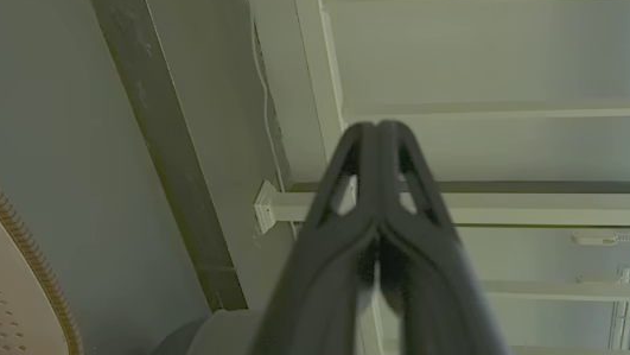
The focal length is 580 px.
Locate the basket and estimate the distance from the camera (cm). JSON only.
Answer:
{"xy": [0, 259], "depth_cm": 47.4}

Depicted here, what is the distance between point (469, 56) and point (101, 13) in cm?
61.2

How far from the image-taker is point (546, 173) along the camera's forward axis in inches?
44.02

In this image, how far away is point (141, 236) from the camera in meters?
0.852

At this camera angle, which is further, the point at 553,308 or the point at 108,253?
the point at 553,308

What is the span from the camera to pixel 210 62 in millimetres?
891

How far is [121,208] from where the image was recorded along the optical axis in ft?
2.644

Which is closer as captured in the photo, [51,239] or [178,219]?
[51,239]

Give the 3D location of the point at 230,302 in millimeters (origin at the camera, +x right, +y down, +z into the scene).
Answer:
(-144, 213, 1049)

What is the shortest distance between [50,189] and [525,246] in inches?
36.22

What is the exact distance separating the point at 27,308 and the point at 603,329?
1.096 metres

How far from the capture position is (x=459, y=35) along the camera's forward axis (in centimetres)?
98.2

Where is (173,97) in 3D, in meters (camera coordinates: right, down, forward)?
(-0.193, -0.111, 0.801)

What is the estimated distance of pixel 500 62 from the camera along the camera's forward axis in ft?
3.270

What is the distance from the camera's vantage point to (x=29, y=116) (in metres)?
0.642

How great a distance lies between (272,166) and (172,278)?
31.3 cm

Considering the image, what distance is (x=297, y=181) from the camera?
1261 mm
